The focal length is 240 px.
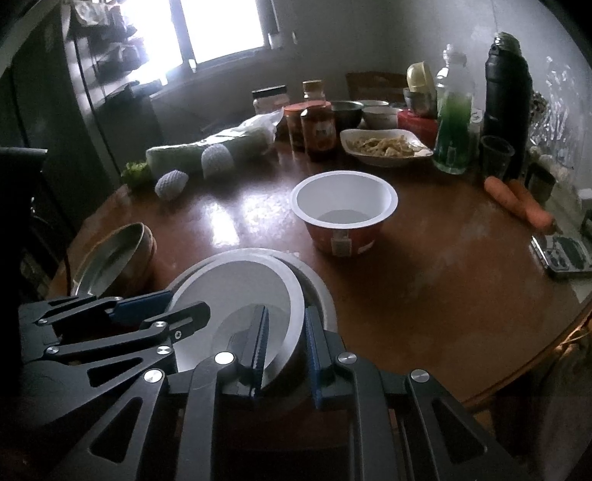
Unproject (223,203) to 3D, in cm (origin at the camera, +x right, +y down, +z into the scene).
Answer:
(-11.3, -5.9, 35.9)

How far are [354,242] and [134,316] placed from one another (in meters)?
0.19

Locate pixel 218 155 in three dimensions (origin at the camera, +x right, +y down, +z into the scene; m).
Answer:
(-0.137, -0.153, 0.389)

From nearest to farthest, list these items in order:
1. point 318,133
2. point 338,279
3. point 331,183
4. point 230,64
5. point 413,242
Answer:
point 338,279 < point 413,242 < point 331,183 < point 318,133 < point 230,64

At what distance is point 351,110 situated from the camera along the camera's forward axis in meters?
0.51

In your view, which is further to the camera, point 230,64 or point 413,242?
point 230,64

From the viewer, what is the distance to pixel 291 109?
43.1 centimetres

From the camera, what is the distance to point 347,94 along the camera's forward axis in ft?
3.94

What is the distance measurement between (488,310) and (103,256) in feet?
1.54

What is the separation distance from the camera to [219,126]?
122.2 cm

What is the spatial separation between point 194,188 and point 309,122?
0.25 m

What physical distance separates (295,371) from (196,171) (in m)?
0.46

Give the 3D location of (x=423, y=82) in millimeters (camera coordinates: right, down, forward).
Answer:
(247, -307, 332)

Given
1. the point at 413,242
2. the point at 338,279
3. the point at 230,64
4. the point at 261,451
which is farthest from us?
the point at 230,64

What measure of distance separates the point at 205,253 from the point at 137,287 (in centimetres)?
9.6

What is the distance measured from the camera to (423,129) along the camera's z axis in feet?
1.31

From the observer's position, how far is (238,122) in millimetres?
1253

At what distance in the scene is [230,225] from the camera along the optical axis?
1.028ft

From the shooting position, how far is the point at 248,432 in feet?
0.42

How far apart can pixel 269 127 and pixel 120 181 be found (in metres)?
0.84

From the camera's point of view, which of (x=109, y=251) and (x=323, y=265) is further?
(x=109, y=251)

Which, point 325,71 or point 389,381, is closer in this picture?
point 389,381

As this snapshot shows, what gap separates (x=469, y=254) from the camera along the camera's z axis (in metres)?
0.21
